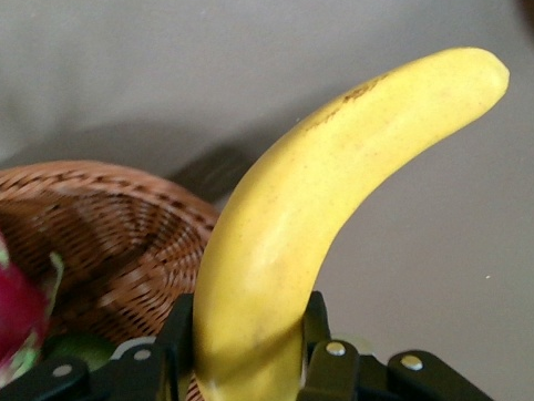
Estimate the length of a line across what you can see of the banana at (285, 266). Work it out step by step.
Actual size ≈ 13.8 cm
Edge pixels: (202, 393), (424, 58)
Apparent size = sqrt((424 - 202)^2 + (393 - 58)^2) = 402 px
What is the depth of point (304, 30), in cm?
31.3
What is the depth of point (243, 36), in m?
0.307
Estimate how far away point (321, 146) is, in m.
0.139
